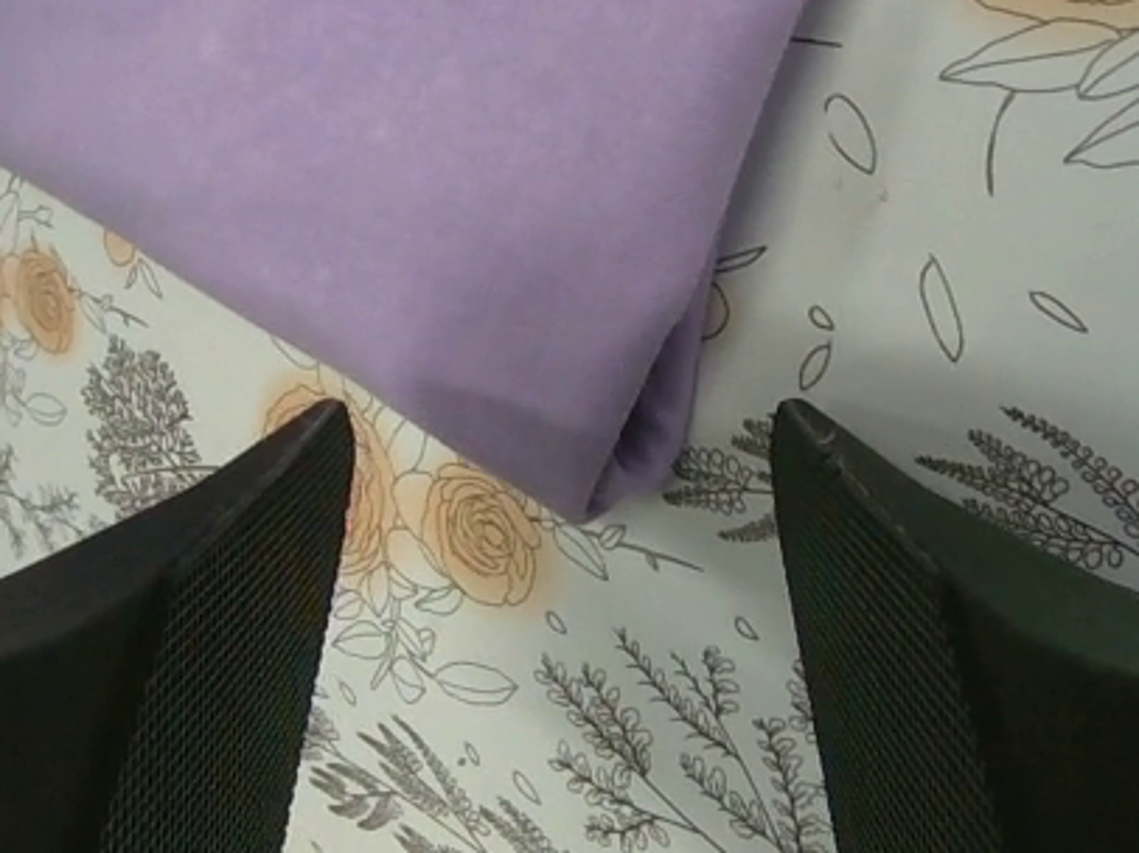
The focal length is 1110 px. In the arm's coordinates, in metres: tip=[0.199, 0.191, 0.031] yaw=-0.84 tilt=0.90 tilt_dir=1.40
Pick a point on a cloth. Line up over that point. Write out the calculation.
Cloth: pixel (385, 4)
Where the gripper would land: (607, 406)
Error right in the picture ≈ -0.046 m
Error up in the picture ≈ 0.057 m
Picture right, in the arm's axes = (cos(yaw), sin(yaw)) = (cos(-0.84), sin(-0.84)) = (0.667, -0.745)
Picture up, in the arm's axes = (-sin(yaw), cos(yaw)) = (0.745, 0.667)
Move = error right × picture right + error up × picture up = -0.046 × (0.667, -0.745) + 0.057 × (0.745, 0.667) = (0.012, 0.072) m
New position = tip + move = (0.199, 0.191) + (0.012, 0.072) = (0.211, 0.263) m
Length of the move = √(0.012² + 0.072²) = 0.073 m
Lined up before moving (within 0.02 m)? 0.073 ≥ 0.02, so no
